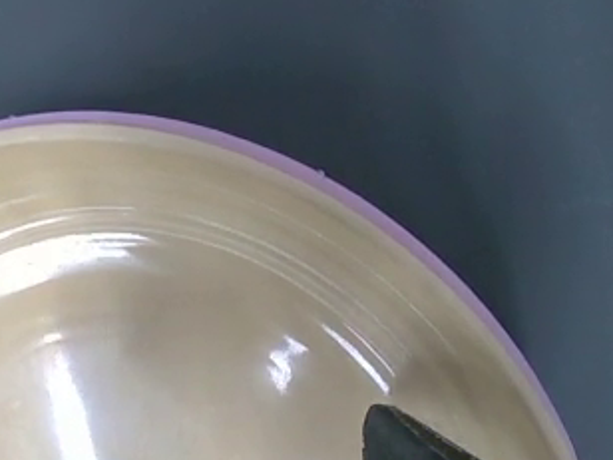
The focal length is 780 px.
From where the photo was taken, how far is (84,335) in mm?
165

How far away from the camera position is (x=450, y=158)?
0.523 ft

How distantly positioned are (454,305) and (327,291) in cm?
2.6

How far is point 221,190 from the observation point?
0.14 metres

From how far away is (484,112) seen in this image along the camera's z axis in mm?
157

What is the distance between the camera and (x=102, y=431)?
0.554ft

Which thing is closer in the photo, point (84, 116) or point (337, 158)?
point (84, 116)

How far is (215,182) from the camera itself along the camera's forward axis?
0.464ft

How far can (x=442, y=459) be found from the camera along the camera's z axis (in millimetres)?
115

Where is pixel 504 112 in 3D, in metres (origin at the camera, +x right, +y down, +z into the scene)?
(0.036, -0.022, 0.157)

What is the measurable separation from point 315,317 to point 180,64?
6.0 centimetres

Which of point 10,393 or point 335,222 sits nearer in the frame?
point 335,222

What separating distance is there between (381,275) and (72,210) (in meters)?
0.06

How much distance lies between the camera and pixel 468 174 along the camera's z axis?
159 mm

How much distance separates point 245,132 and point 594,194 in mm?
68

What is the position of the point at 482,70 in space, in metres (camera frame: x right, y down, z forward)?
(0.032, -0.029, 0.156)

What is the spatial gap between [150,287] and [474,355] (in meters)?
0.07

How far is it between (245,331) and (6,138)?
0.06m

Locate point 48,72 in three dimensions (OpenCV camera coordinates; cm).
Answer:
(-5.7, -3.5, 17.1)

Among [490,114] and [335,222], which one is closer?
[335,222]

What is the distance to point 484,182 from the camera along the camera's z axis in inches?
6.27
